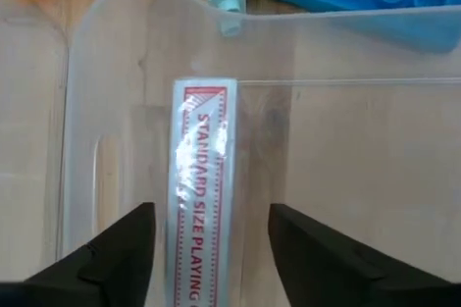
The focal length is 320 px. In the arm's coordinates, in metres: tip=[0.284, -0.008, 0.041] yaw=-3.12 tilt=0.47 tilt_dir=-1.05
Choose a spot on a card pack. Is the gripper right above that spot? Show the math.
Card pack: pixel (202, 180)
Going straight down, the gripper lands at: (215, 219)
Gap right in the picture ~ -0.001 m
Gap up in the picture ~ 0.013 m
Picture right, in the arm's axes = (cos(yaw), sin(yaw)) = (cos(-3.12), sin(-3.12)) = (-1.000, -0.022)
Picture up, in the arm's axes = (-sin(yaw), cos(yaw)) = (0.022, -1.000)
Move = gap right * picture right + gap up * picture up = -0.001 * (-1.000, -0.022) + 0.013 * (0.022, -1.000) = (0.001, -0.013) m
New position = tip + move = (0.284, -0.008) + (0.001, -0.013) = (0.285, -0.021) m
Length of the move = sqrt(0.001**2 + (-0.013)**2) = 0.013 m
Lined up (within 0.02 m)? 0.013 < 0.02, so yes
